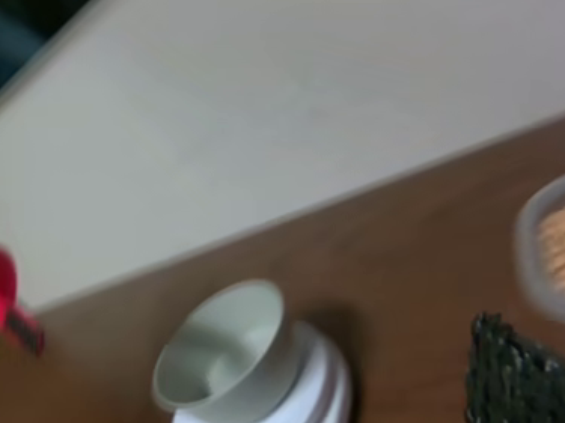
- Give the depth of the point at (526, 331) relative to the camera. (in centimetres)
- Roughly 34.6 centimetres from the viewpoint.
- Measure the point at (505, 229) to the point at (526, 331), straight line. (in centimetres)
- About 11.3 centimetres, straight-line.
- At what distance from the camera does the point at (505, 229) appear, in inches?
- Estimated at 17.2 inches.
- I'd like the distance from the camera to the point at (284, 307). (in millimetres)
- 360 millimetres.
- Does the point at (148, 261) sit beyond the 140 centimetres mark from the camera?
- no
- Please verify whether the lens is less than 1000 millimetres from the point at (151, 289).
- yes
